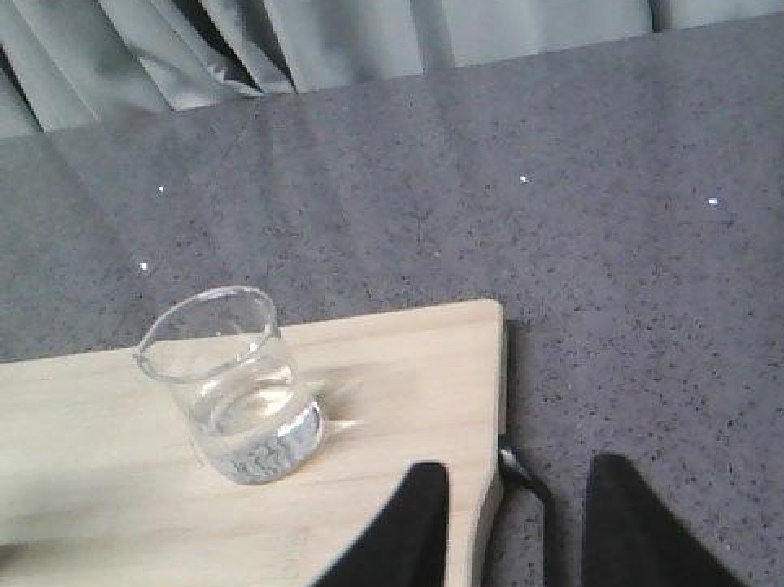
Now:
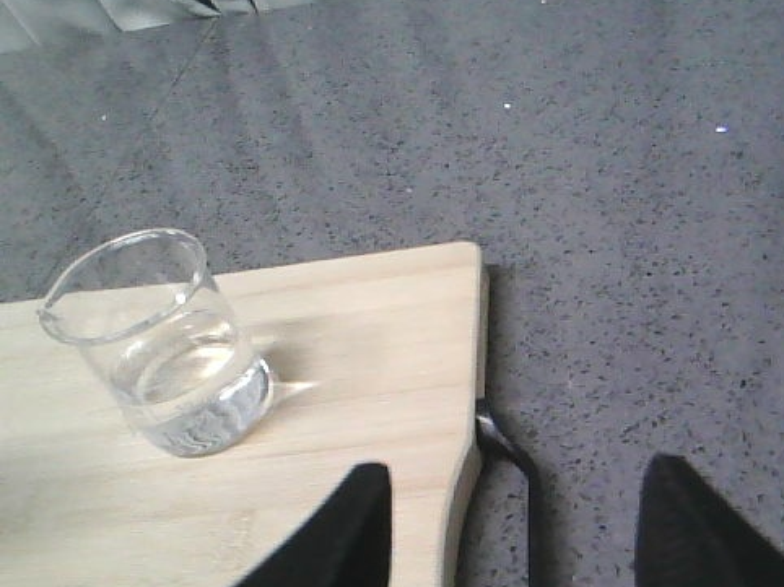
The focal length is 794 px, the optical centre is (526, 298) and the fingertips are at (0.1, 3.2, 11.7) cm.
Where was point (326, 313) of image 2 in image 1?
[367, 361]
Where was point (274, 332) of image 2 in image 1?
[323, 378]
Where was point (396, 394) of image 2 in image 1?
[428, 430]
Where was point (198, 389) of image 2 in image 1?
[263, 424]
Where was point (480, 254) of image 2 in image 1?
[501, 310]
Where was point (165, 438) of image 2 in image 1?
[232, 466]
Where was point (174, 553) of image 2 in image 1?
[241, 565]
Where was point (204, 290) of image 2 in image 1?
[272, 339]
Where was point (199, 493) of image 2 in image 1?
[261, 514]
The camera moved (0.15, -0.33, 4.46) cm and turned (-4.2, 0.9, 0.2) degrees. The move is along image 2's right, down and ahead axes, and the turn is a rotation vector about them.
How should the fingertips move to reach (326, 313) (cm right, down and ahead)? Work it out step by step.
Same point in image 1: (367, 361)
Lens distortion: small
With the camera's turn undone = (367, 361) rotated by (4.2, -0.9, -0.2) degrees = (355, 303)
Parallax in x = 355 - 326 = 29 px
Pixels from centre = 355 - 526 = -171 px
Depth = (focal length × move right - pixels from centre × move ahead) / parallax = (794 × 0.15 - (-171) × 4.46) / 29 = (119.1 - (-762.66)) / 29 = 881.76 / 29 = 30.4 cm
Right of the camera = (x - centre x) × depth / focal length = (326 - 526) × 30.4 / 794 = -7.7 cm
Down from the camera = (y - centre y) × depth / focal length = (313 - 298) × 30.4 / 794 = 0.6 cm
From the fingertips = (right, down, depth) - fingertips = (-7.7, 0.6, 30.4) - (0.1, 3.2, 11.7) = (-7.8, -2.6, 18.7) cm
Would the fingertips close on that exact spot? no
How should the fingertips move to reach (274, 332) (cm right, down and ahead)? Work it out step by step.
Same point in image 1: (323, 378)
Lens distortion: small
With the camera's turn undone = (323, 378) rotated by (4.2, -0.9, -0.2) degrees = (311, 320)
Parallax in x = 311 - 274 = 37 px
Pixels from centre = 311 - 526 = -215 px
Depth = (focal length × move right - pixels from centre × move ahead) / parallax = (794 × 0.15 - (-215) × 4.46) / 37 = (119.1 - (-958.9)) / 37 = 1078 / 37 = 29.1 cm
Right of the camera = (x - centre x) × depth / focal length = (274 - 526) × 29.1 / 794 = -9.2 cm
Down from the camera = (y - centre y) × depth / focal length = (332 - 298) × 29.1 / 794 = 1.2 cm
From the fingertips = (right, down, depth) - fingertips = (-9.2, 1.2, 29.1) - (0.1, 3.2, 11.7) = (-9.3, -2.0, 17.4) cm
Would the fingertips close on that exact spot? no
